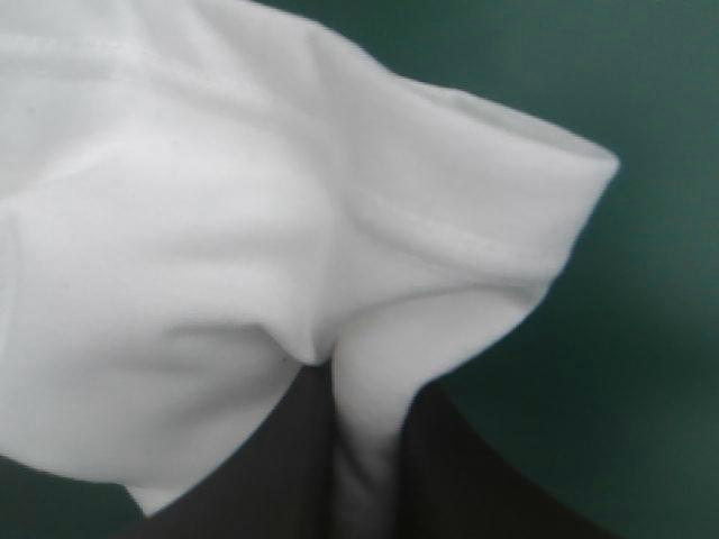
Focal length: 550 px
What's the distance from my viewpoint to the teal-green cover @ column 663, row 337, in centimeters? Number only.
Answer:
12.4
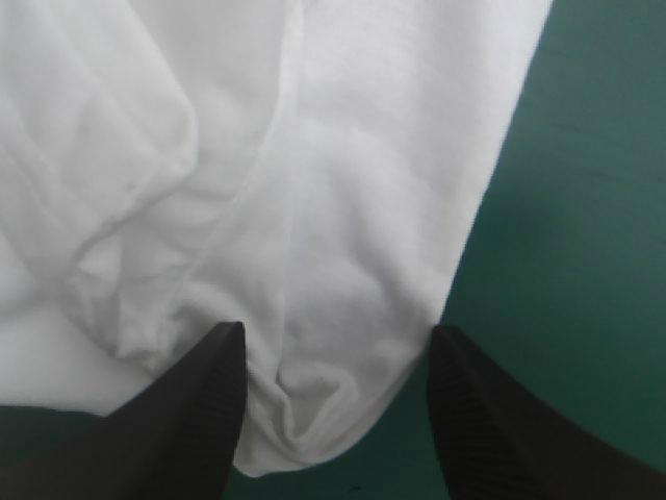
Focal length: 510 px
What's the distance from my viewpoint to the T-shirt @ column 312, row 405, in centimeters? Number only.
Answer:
13.3
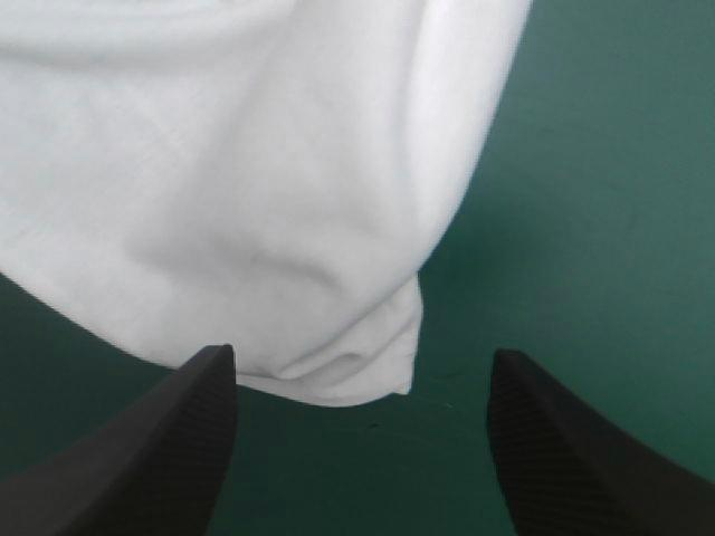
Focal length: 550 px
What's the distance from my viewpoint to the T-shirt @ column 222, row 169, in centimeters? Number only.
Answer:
16.6
